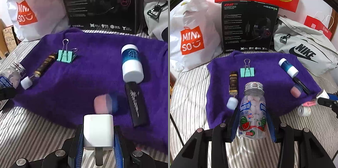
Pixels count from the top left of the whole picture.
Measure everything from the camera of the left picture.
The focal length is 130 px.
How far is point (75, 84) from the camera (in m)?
0.25
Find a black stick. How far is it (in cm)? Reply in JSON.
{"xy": [136, 104], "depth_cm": 19.2}
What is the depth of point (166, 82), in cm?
18.7
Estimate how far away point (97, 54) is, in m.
0.28
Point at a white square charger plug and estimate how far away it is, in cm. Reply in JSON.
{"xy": [99, 131], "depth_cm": 9.9}
